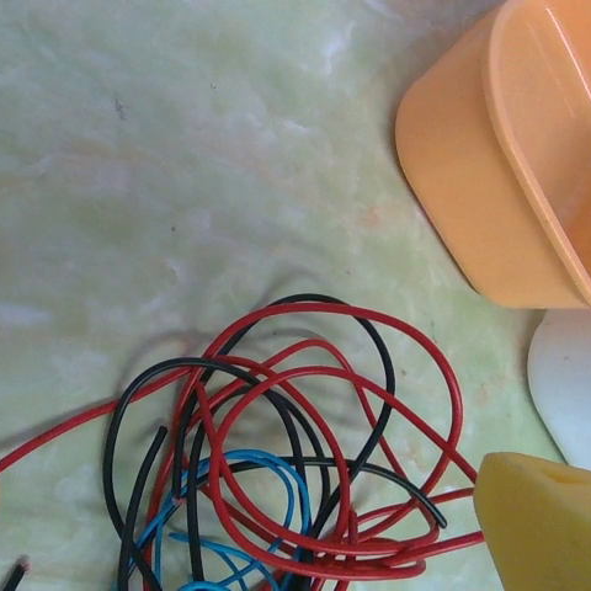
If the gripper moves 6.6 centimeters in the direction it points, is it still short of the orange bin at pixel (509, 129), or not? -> yes
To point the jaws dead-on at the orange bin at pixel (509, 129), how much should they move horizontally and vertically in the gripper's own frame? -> right: 4.3 inches, up: 1.4 inches
